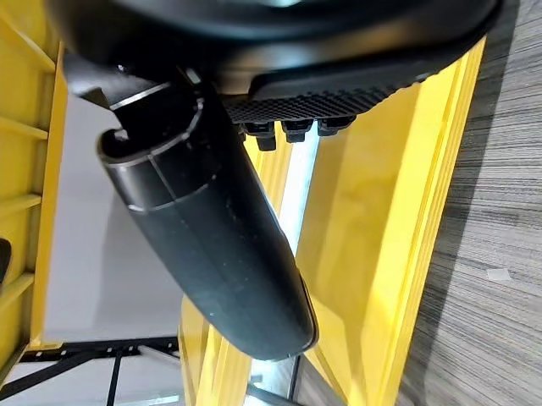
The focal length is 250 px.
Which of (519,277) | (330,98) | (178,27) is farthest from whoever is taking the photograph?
(519,277)

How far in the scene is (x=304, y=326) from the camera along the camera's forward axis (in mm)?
83

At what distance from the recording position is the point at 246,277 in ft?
0.218

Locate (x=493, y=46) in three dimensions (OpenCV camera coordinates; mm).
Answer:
(477, -357, 538)

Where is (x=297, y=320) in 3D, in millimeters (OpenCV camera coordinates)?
(9, 34, 81)

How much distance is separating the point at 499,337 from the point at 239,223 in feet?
2.268

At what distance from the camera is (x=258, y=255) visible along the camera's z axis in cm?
6.6

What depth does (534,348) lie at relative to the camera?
0.457 m

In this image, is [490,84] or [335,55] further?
[490,84]

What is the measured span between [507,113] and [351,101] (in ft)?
2.173

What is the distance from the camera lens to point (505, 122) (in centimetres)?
51.8

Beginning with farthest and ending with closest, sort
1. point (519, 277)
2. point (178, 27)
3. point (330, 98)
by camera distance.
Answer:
point (519, 277), point (330, 98), point (178, 27)

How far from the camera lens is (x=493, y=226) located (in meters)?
0.529

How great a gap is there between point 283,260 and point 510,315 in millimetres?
656

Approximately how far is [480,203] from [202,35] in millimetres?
689

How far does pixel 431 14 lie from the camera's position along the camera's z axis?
1.73 inches

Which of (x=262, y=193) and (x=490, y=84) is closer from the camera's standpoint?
(x=262, y=193)

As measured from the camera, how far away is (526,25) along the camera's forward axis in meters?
0.483

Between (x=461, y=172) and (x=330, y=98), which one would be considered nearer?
(x=330, y=98)

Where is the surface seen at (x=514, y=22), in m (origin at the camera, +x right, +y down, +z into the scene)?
(0.496, -0.388, 0.502)

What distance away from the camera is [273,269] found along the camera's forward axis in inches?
2.76

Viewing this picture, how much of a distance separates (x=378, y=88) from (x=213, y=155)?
0.141 ft

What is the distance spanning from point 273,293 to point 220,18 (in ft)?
0.208
